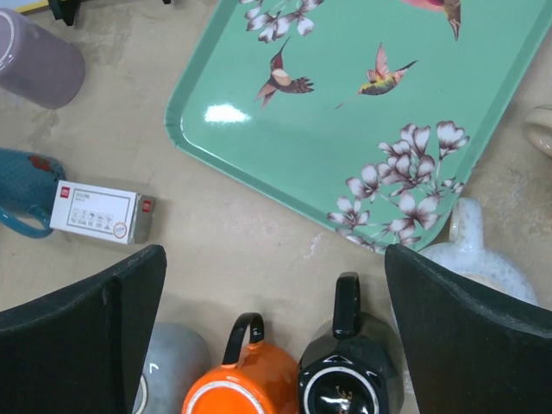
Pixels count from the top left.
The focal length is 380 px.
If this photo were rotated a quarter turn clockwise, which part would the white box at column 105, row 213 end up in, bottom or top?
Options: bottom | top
top
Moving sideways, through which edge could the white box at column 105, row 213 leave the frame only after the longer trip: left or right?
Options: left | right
right
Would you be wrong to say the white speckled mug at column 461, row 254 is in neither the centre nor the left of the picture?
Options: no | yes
no
